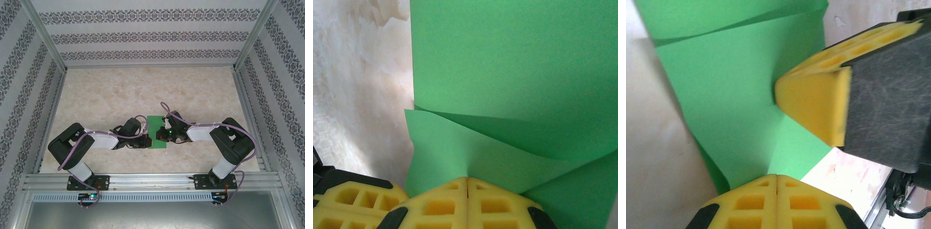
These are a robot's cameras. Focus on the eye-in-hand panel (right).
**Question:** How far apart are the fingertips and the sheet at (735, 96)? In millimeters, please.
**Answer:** 48 mm

